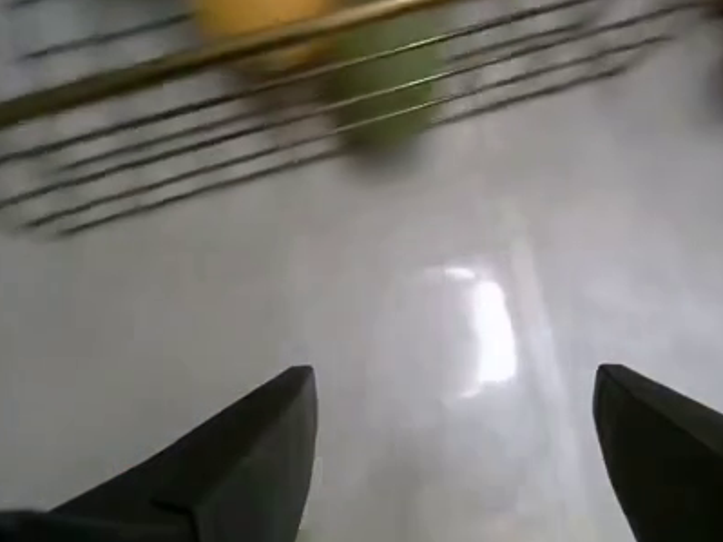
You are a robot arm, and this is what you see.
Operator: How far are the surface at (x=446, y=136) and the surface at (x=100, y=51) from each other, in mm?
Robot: 150
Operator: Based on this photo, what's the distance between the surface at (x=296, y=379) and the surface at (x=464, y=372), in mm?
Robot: 141
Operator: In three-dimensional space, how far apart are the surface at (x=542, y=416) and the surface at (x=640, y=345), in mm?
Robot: 50
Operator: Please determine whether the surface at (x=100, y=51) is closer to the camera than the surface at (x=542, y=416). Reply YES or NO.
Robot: NO.
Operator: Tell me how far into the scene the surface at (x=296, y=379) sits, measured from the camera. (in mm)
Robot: 99
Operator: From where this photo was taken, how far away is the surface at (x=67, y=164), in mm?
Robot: 245
